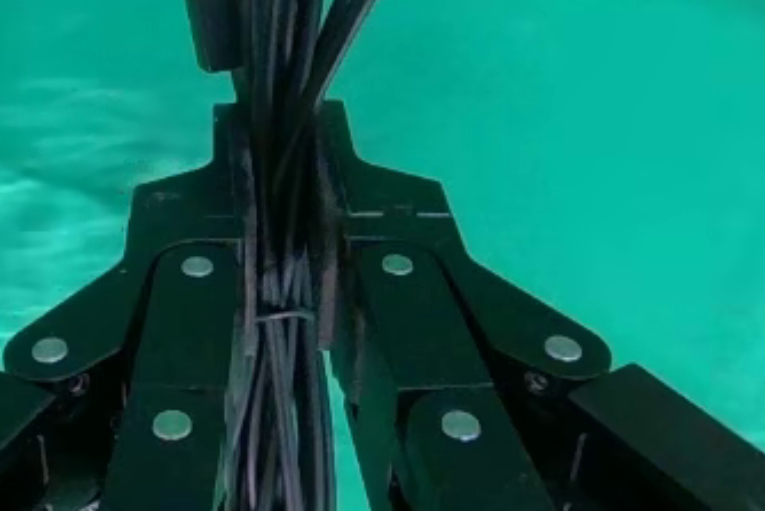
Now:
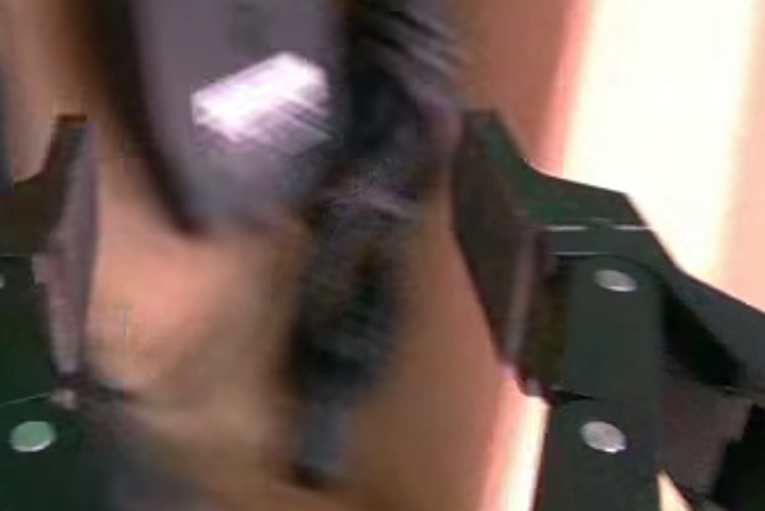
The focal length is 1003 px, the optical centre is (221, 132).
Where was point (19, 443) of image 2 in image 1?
on the gripper
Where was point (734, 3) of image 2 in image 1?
out of view
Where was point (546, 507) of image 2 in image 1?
on the gripper
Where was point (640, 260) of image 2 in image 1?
on the gripper
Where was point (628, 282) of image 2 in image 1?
on the gripper
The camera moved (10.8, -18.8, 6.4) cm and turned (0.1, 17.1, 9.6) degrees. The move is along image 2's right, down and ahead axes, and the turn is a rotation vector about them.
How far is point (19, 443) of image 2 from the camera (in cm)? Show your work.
Same point in image 1: it moves with the camera, so can't triangulate
Estimated depth ≈ 9.1 cm
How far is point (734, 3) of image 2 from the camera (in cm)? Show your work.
Same point in image 1: out of view, so can't triangulate
Estimated depth ≈ 38.5 cm
